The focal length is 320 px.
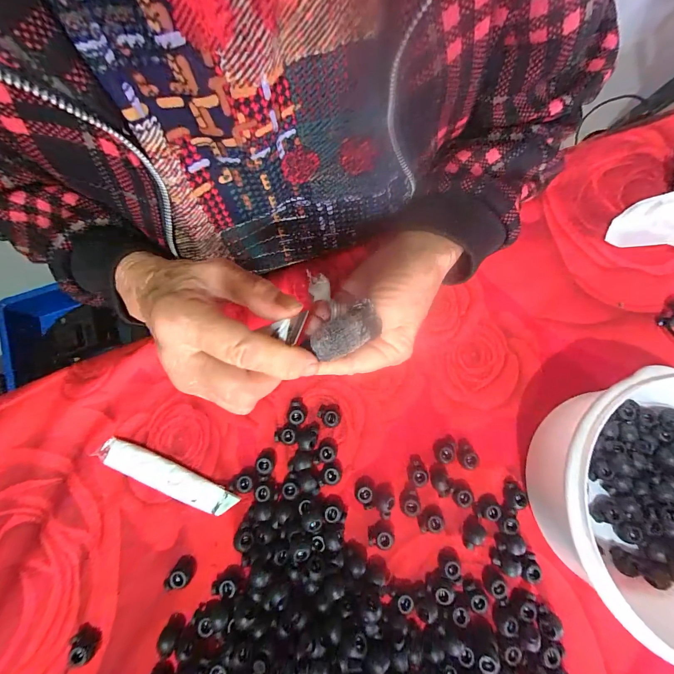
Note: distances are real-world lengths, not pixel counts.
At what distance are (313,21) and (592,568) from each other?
312 millimetres

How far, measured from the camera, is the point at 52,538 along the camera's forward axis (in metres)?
0.231

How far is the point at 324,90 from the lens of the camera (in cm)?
16.5

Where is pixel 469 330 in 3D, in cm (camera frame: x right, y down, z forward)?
(11.8, -0.5, 28.5)

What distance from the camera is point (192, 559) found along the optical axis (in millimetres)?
238

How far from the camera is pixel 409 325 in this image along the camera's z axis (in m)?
0.220

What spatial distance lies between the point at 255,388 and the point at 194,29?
6.25 inches

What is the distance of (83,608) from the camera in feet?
0.750

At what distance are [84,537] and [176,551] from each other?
0.067 m

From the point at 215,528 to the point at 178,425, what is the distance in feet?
0.273

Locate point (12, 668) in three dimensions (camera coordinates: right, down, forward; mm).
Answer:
(-221, 226, 217)

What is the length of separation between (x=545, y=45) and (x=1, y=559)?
502 mm

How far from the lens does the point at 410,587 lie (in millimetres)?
237

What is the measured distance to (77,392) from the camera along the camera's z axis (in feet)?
0.831

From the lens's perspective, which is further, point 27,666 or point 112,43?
point 27,666

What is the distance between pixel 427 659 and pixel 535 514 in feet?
0.413

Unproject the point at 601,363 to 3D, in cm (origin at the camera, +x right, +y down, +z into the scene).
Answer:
(22.4, 2.2, 27.1)

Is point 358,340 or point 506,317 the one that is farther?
point 506,317

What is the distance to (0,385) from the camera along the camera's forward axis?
1.710 feet

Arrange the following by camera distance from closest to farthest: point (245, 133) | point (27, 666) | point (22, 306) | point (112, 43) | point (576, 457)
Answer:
point (112, 43) < point (245, 133) < point (576, 457) < point (27, 666) < point (22, 306)

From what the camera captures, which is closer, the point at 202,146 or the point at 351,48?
the point at 351,48

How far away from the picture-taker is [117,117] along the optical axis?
152mm

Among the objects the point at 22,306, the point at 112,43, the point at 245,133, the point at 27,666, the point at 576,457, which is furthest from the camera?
the point at 22,306
